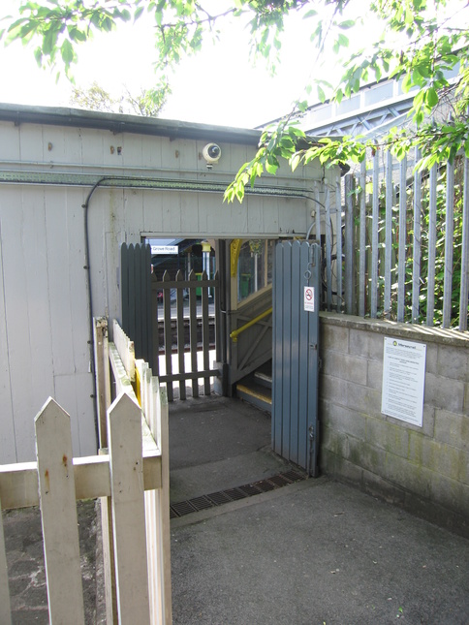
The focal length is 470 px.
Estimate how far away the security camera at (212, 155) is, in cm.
536.7
